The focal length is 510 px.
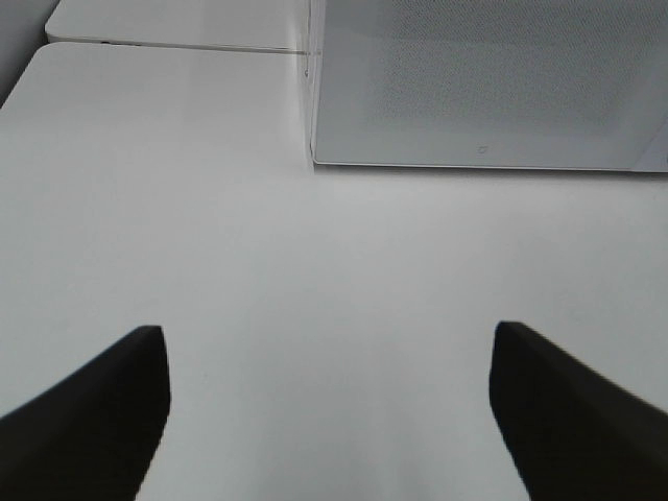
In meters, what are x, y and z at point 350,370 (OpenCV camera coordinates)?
(0.013, 0.105, 0.380)

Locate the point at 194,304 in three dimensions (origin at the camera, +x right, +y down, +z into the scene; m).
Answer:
(-0.109, 0.061, 0.410)

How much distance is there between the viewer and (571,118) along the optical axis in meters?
0.470

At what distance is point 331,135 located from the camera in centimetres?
47.1

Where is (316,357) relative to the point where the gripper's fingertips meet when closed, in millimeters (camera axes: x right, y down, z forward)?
(-11, 65, 264)

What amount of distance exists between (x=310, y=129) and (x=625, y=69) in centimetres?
27.7

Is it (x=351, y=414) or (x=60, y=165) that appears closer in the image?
(x=351, y=414)

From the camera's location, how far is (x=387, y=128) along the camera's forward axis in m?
0.471

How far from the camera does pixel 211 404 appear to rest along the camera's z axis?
14.06 inches

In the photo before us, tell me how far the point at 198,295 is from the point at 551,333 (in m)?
0.281

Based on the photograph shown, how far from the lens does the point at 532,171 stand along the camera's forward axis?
53.4cm

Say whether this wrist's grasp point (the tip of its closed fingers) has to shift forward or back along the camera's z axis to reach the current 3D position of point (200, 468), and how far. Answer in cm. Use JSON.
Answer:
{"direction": "forward", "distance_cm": 20.9}

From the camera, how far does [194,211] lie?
0.476 m

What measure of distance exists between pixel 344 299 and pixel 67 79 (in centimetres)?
43.2

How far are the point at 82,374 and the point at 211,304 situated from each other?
1.061 feet

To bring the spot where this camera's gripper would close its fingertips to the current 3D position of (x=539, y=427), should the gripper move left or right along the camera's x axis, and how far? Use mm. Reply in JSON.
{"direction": "right", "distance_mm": 40}

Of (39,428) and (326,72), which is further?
(326,72)

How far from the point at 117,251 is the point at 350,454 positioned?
0.255 meters

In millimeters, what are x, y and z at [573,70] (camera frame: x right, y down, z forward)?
(201, -131, 433)

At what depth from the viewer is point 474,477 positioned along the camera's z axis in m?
0.335

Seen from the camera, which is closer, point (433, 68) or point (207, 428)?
point (207, 428)

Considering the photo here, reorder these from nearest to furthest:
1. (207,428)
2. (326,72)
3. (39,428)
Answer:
(39,428)
(207,428)
(326,72)

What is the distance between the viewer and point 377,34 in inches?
15.84

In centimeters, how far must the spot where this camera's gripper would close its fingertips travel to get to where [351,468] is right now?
24.7

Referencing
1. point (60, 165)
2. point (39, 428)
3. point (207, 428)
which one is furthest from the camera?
point (60, 165)

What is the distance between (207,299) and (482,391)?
8.71 inches

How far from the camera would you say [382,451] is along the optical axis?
34.2 cm
